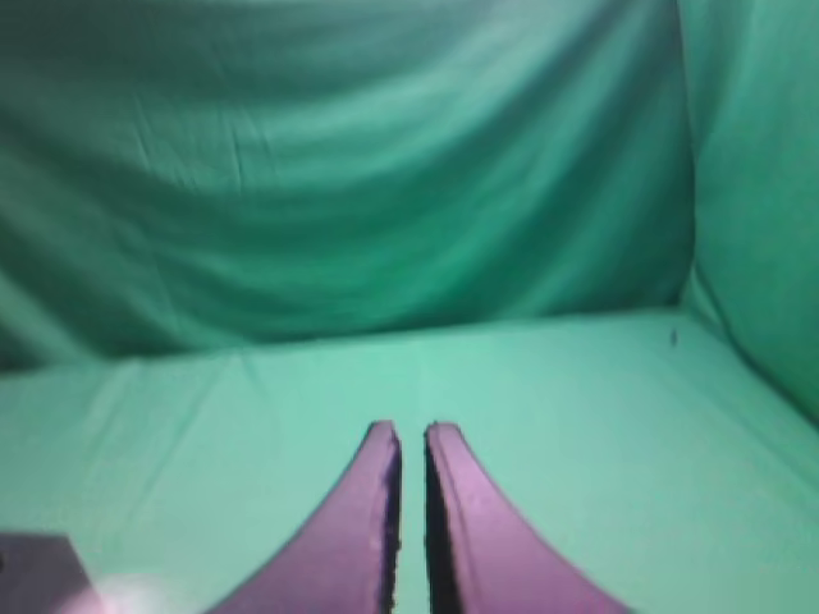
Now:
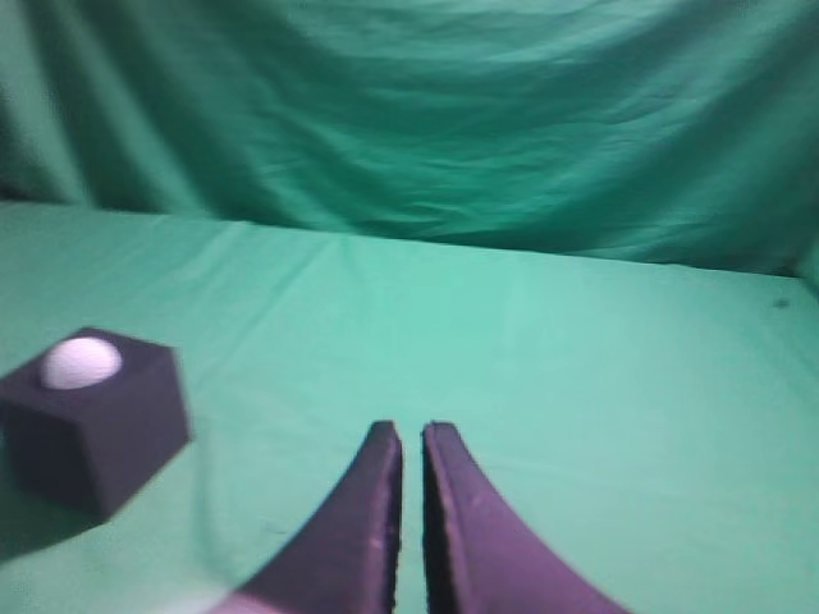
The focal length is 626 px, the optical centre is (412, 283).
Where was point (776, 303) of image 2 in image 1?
[666, 338]
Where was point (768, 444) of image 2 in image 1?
[687, 489]
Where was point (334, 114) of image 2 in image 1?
[210, 239]
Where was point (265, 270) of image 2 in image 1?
[164, 414]
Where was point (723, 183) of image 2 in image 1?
[592, 235]
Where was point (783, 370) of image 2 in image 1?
[685, 406]
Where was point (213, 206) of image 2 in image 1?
[99, 354]
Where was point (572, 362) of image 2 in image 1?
[490, 445]
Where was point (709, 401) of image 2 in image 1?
[625, 455]
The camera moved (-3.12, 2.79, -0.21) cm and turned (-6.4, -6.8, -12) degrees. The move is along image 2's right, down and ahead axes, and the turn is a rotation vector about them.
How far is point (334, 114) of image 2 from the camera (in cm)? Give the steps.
In image 1: (210, 239)
Lens distortion: small
With the camera's turn undone = (210, 239) rotated by (6.4, 6.8, 12) degrees = (307, 138)
Shift in x = 307 − 334 = -27 px
Pixels from centre = 307 − 412 = -105 px
Depth = (focal length × move right − pixels from centre × move ahead) ÷ shift = (626 × (-3.12) − (-105) × (-0.21)) ÷ (-27) = (-1953.12 − 22.05) ÷ (-27) = -1975.17 ÷ (-27) = 73.2 cm
